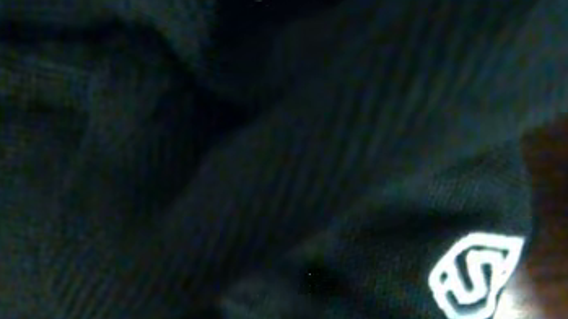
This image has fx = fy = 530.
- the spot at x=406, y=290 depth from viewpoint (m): 0.091
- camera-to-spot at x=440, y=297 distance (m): 0.091
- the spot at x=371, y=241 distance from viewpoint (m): 0.092
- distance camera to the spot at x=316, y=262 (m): 0.095
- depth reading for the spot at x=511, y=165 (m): 0.091
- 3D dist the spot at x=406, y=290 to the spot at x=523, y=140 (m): 0.034
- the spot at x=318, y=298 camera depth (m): 0.094
